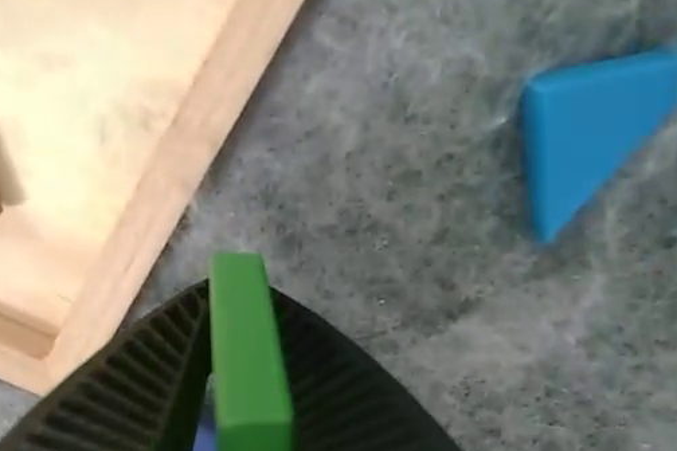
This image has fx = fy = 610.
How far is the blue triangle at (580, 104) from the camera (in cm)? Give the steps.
True size ≈ 2.3 cm
Endpoints: (545, 71), (630, 152)
Apparent size = √((630 - 545)² + (152 - 71)²) = 117 px
Depth = focal length · true size / apparent size = 610 · 2.3 / 117 = 12.0 cm
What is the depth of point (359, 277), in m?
0.140
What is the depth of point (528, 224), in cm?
13.5
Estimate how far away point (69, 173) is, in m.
0.127
